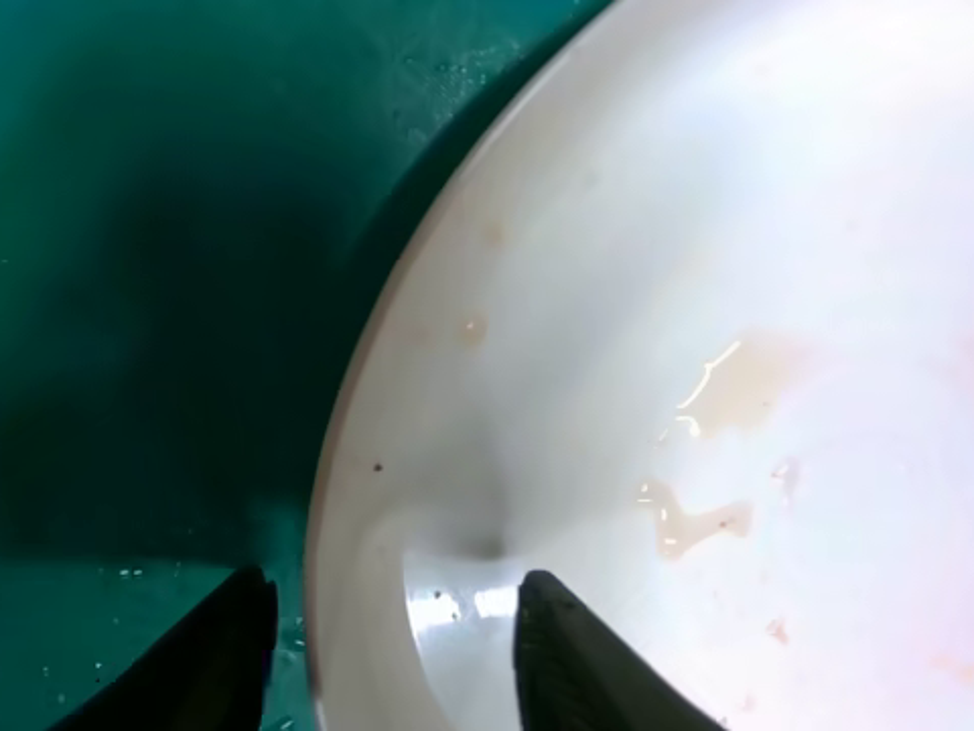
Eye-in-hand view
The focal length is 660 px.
What tool-frame translation puts the tip on the plate at (690, 399)?
[1] 5 centimeters left / 2 centimeters down / 2 centimeters forward
[2] 5 centimeters left / 2 centimeters up / 2 centimeters forward
[3] 5 centimeters right / 2 centimeters up / 2 centimeters forward
[4] 5 centimeters right / 2 centimeters down / 2 centimeters forward

[3]

